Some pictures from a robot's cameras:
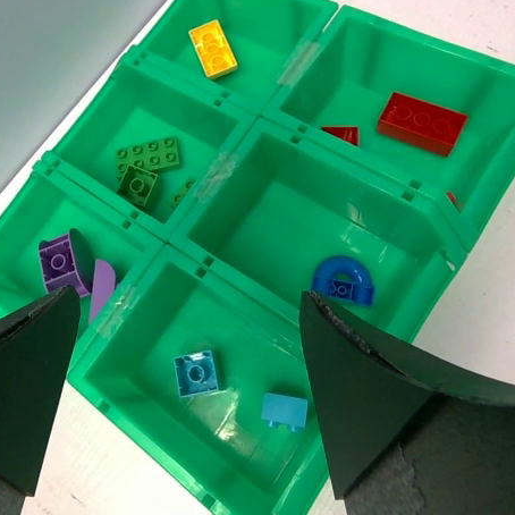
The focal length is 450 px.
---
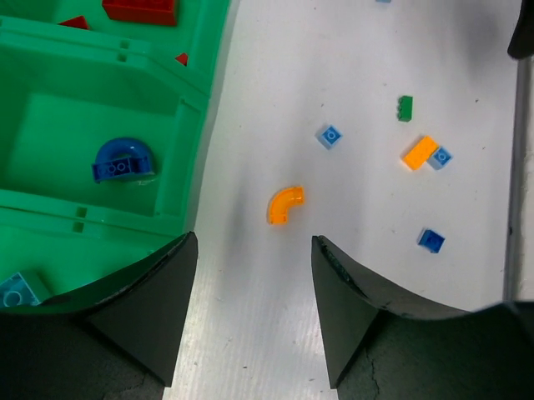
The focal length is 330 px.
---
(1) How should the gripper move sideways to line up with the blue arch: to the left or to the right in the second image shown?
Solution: Left.
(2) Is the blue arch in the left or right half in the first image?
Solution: Right.
